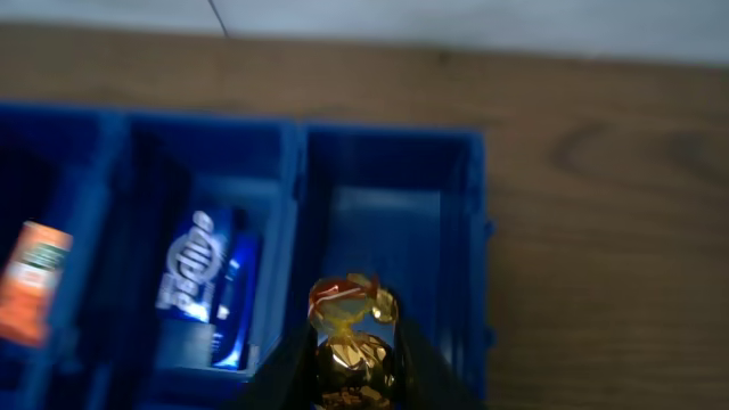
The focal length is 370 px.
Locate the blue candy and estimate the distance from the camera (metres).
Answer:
(203, 286), 0.230 metres

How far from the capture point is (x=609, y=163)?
284 mm

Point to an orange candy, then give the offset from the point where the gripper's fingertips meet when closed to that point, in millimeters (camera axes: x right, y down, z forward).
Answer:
(34, 279), offset (-187, 10, 111)

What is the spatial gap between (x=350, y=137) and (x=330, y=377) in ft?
0.498

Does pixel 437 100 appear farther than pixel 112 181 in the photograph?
Yes

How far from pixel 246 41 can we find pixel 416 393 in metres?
0.328

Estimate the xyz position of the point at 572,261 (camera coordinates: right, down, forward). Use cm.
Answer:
(14.8, 3.7, 26.1)

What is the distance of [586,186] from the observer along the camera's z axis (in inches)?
10.97

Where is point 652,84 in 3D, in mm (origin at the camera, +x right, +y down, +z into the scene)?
(238, -102, 304)

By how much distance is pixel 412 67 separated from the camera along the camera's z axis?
30.9 centimetres

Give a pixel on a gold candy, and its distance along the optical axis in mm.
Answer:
(354, 310), 90 mm

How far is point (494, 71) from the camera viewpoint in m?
0.309

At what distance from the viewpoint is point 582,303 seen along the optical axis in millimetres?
253

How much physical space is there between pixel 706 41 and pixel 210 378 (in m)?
0.419

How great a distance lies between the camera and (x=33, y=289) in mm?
210

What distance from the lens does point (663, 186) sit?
27.8 cm

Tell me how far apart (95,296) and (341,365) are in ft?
0.565

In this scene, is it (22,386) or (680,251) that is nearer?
(22,386)

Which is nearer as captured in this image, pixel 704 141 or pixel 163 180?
pixel 163 180

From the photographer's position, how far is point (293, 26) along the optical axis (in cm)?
30.1

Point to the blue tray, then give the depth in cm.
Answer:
(469, 216), 18.5 cm
